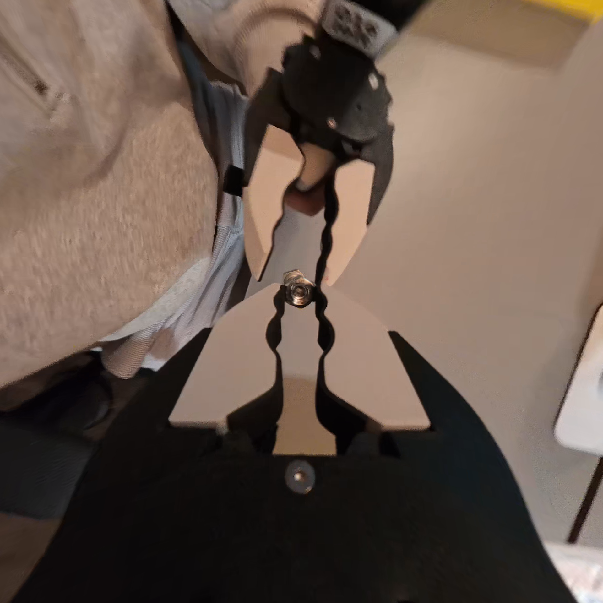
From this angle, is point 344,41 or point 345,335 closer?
point 345,335

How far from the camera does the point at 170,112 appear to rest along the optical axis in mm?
261

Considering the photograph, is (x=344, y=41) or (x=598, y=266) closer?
(x=344, y=41)

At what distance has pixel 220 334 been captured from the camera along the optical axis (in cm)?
9.2

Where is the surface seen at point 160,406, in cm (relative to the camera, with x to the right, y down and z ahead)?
(-3.7, 2.8, 6.7)

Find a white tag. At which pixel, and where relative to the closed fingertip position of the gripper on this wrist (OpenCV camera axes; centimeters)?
[355,27], offset (3.0, -14.4, -0.6)

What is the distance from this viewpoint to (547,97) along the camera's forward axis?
32.7cm

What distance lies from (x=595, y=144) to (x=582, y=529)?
1.889 feet

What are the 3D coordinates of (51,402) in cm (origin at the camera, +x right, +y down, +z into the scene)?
(-34.3, 13.8, 34.7)

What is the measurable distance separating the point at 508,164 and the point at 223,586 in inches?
18.19

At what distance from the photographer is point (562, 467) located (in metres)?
0.384

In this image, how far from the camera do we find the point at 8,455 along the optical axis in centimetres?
26.0

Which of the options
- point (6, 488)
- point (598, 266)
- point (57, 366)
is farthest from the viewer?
point (57, 366)

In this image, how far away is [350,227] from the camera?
0.169 m

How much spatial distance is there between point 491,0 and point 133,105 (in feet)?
1.423

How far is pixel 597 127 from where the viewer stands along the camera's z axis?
1.111ft

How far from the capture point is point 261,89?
5.99 inches

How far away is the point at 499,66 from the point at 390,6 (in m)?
0.326
